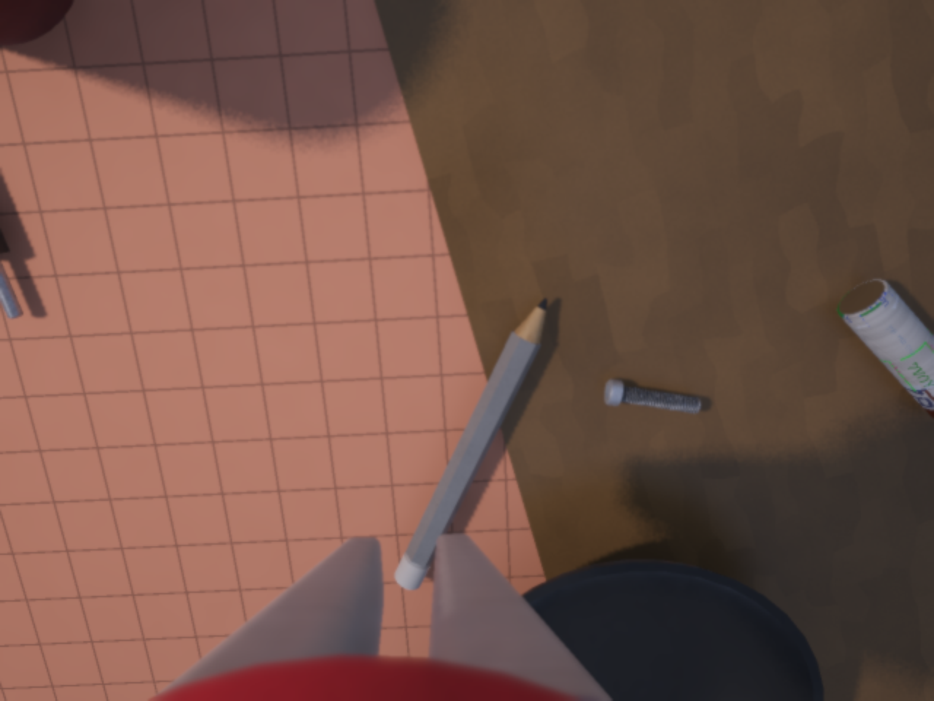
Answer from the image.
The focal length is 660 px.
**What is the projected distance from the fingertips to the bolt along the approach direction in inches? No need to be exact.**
3 inches.

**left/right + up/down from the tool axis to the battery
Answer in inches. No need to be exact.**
5 inches to the right, 1 inch up.

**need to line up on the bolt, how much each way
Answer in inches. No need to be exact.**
3 inches to the right, 0 inches up.

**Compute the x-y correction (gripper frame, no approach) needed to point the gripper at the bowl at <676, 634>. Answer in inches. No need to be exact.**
3 inches to the right, 3 inches down.

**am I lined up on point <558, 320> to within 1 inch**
No.

